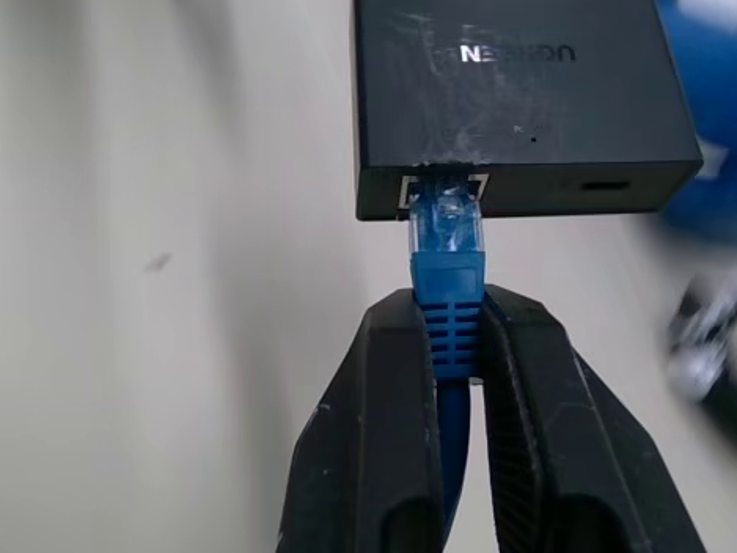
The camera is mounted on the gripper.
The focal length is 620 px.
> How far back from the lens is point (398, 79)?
9.4cm.
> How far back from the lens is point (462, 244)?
9.2cm.
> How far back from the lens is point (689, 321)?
34.3cm.
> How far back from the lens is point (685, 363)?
33.3cm.
